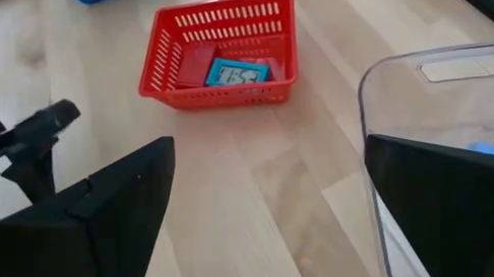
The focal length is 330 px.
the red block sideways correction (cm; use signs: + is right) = -7.0
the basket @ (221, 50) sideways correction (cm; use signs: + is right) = -3.8
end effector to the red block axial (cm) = 26.6
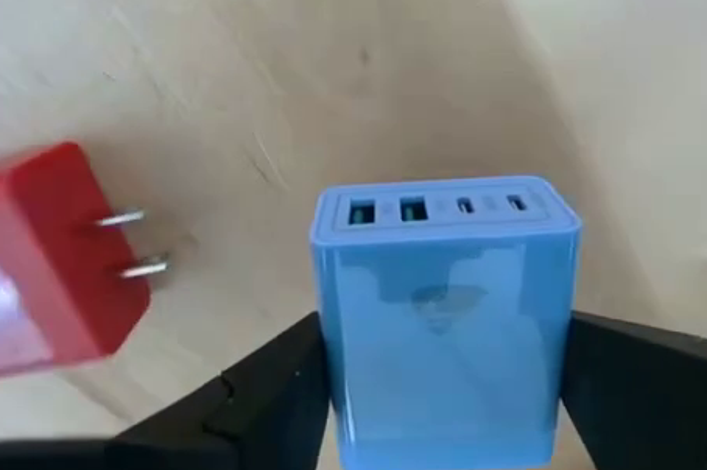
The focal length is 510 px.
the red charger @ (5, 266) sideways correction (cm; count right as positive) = -8.9
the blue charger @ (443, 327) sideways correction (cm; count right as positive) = -0.3
